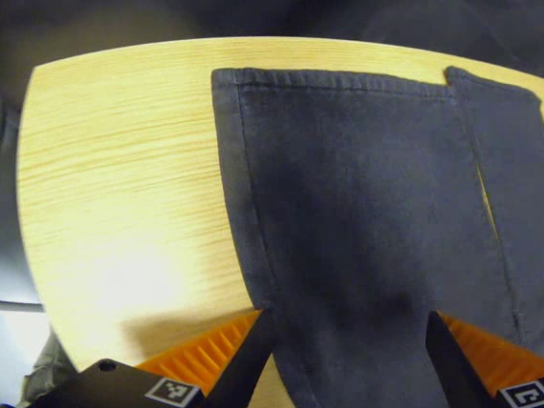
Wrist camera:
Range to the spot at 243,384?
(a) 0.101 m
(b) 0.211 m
(a)
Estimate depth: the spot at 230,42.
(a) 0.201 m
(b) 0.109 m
(a)
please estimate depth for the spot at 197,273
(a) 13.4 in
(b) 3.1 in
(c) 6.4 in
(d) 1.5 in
(c)
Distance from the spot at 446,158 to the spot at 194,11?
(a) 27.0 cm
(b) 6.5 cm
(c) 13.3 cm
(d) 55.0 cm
(d)
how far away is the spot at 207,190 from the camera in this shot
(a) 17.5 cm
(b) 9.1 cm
(a)
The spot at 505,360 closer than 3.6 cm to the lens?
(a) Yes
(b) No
(b)
